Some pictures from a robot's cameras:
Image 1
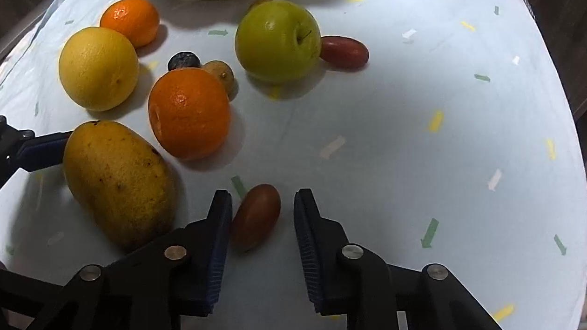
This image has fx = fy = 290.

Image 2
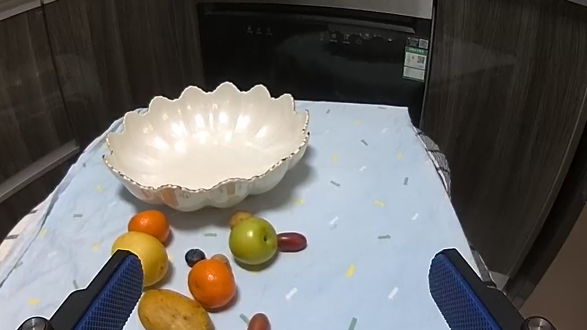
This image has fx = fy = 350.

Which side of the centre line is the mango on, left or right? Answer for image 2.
left
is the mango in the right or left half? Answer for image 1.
left
